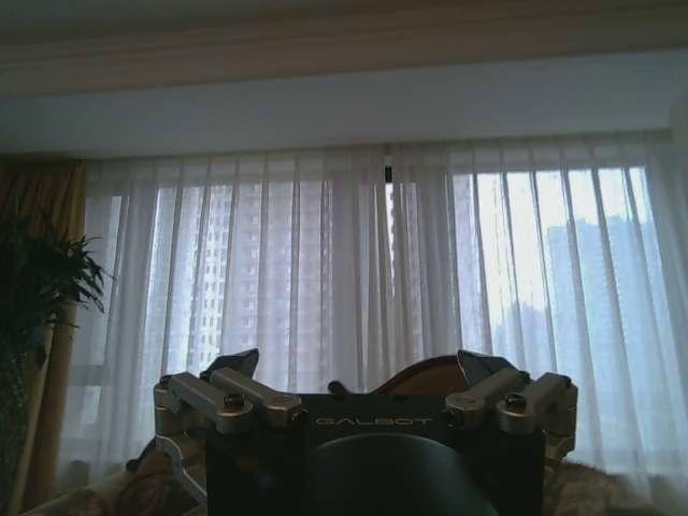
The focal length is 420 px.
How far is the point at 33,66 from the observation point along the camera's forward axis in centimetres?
196.2

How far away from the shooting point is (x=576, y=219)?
7.977 ft

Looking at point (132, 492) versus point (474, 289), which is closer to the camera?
point (132, 492)

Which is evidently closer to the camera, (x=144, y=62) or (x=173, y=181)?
(x=144, y=62)

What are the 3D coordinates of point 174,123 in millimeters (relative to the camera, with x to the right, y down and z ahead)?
(-871, -735, 2226)

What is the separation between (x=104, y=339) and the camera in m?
2.60

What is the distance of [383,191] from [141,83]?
142.0cm

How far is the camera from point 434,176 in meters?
2.60

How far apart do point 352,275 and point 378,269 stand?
0.16 metres

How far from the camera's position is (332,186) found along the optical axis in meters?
2.63

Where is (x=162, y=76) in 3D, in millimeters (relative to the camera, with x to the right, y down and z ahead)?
(-792, -833, 1885)

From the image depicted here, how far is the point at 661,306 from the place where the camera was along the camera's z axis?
2.27 m

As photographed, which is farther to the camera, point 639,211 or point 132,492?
point 639,211

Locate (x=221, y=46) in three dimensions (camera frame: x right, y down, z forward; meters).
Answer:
(-0.517, -0.952, 1.854)

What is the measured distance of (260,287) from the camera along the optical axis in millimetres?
2531

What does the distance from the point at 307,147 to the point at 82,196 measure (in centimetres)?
150.7

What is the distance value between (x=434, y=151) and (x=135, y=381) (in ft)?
7.53

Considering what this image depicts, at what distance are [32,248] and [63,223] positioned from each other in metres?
0.89

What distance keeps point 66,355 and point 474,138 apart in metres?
2.74

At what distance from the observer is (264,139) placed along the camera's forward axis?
243.1 cm

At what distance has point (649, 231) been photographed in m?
2.37
